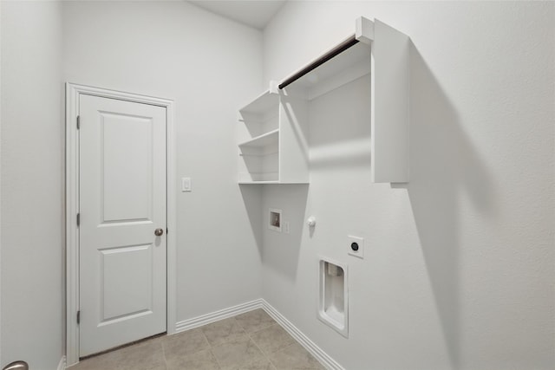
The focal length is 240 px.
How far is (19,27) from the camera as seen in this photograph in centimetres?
105

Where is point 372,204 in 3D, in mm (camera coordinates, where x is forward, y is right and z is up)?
(1416, 554, -111)

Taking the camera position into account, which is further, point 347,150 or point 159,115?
point 159,115

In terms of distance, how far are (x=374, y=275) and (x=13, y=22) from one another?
2.08 m

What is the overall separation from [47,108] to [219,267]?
177cm

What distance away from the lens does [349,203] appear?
5.13ft

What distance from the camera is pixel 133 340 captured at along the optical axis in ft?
6.57

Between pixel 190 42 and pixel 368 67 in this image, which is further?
pixel 190 42

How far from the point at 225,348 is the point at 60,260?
4.53 ft

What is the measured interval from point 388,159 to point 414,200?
0.25m

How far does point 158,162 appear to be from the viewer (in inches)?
81.8

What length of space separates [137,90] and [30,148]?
3.36 feet

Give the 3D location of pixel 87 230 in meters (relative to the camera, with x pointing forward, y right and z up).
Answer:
(1.84, -1.44, -0.34)

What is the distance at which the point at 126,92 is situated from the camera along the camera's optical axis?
6.45 feet

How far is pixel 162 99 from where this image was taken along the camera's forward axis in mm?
2105

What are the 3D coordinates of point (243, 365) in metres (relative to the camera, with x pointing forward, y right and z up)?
(1.77, -0.25, -1.31)

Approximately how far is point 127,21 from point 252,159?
1551 mm

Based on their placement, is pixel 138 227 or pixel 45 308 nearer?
pixel 45 308

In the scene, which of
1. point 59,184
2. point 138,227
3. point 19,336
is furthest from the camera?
point 138,227

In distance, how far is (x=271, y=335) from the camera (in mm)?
2107

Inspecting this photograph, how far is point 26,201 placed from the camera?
3.67ft

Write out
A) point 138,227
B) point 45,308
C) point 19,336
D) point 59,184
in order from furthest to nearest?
point 138,227
point 59,184
point 45,308
point 19,336

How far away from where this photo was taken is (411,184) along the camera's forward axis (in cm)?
122
